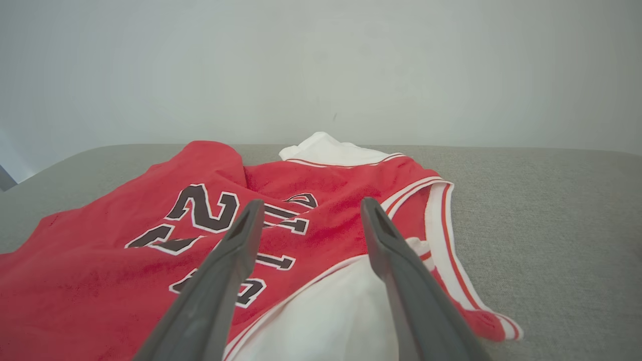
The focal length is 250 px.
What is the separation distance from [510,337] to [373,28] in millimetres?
454

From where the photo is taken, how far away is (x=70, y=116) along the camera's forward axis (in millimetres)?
646

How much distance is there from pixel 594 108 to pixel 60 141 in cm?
129.7

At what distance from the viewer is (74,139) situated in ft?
2.27

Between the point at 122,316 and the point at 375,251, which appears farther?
the point at 122,316

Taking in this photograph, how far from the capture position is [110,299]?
0.18 metres

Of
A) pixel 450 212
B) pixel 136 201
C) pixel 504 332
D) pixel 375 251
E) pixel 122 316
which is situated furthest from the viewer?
pixel 136 201

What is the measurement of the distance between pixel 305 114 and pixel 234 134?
7.14 inches

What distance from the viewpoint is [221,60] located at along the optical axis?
489 mm

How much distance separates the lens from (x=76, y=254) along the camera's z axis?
0.20m

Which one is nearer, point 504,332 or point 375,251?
point 375,251

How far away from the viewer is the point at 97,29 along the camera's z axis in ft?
1.65

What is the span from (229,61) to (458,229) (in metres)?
0.51

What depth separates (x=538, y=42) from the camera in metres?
0.37

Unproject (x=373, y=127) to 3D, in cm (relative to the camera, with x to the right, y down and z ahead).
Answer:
(10.3, -14.4, 49.9)

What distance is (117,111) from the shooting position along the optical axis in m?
0.61

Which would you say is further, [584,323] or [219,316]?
[584,323]

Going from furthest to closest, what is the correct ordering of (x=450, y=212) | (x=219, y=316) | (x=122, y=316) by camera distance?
(x=450, y=212) > (x=122, y=316) > (x=219, y=316)

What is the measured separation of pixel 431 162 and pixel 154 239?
0.32 meters

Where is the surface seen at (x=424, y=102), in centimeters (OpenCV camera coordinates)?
(18.8, -17.7, 45.3)

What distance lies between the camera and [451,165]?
11.89 inches

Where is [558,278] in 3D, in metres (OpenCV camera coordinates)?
(0.166, 0.057, 0.166)

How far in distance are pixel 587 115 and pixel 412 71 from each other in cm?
31.0
